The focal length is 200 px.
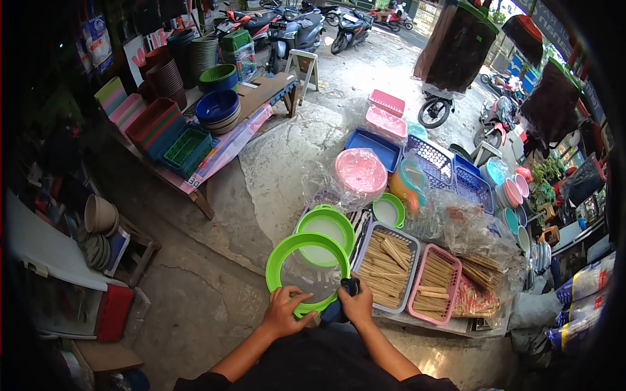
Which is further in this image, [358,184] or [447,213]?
[447,213]

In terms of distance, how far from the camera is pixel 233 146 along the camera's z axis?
1.310 m

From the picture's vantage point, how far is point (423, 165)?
1.395 m

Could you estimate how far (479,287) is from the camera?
0.791 meters

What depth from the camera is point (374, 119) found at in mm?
1243

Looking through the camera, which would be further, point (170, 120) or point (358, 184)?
point (170, 120)

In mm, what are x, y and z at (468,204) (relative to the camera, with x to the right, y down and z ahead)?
(855, 36, 873)

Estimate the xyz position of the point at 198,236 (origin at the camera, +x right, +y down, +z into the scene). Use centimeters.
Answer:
(-90.0, 30.1, 135.7)

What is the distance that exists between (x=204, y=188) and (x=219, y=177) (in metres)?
0.361

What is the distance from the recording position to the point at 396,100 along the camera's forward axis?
1428 mm

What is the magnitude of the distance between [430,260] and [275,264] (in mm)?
893

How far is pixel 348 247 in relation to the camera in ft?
2.423

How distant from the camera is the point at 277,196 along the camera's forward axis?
1.597 m

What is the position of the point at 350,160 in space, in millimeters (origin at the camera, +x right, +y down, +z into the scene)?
(177, -181, 962)

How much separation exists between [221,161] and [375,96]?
4.193ft

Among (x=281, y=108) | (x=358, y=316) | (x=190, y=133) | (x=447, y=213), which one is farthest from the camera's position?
(x=281, y=108)

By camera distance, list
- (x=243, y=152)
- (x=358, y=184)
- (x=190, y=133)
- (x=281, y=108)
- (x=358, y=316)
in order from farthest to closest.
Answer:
1. (x=281, y=108)
2. (x=243, y=152)
3. (x=190, y=133)
4. (x=358, y=184)
5. (x=358, y=316)

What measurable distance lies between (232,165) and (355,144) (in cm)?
103.3

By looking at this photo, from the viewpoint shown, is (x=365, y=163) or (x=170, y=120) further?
(x=170, y=120)

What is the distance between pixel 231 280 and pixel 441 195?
150.1 centimetres

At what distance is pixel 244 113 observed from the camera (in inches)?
55.26

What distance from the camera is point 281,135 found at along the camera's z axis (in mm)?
1881

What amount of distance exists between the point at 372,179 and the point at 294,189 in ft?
2.840
